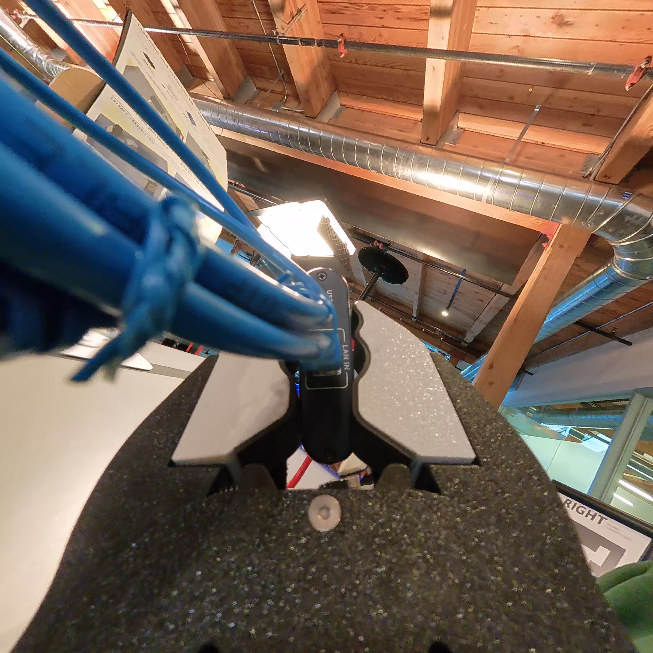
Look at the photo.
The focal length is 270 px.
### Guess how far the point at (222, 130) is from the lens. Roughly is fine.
3.33 m.

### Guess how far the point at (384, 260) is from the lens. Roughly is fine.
1.89 m.

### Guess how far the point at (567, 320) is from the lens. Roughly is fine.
2.56 m.

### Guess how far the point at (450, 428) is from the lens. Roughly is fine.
0.07 m.

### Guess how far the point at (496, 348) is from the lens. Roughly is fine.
1.85 m.

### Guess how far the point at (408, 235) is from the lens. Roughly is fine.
2.51 m.

